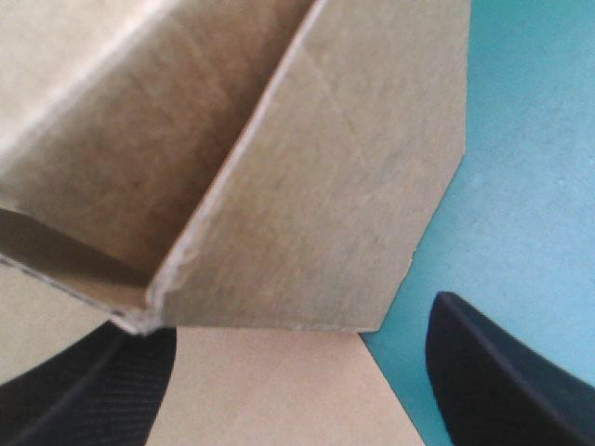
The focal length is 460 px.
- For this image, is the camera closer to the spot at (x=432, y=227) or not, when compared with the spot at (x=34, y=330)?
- yep
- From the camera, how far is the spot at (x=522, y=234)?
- ~21.5 cm
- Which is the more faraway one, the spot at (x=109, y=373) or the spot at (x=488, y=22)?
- the spot at (x=488, y=22)
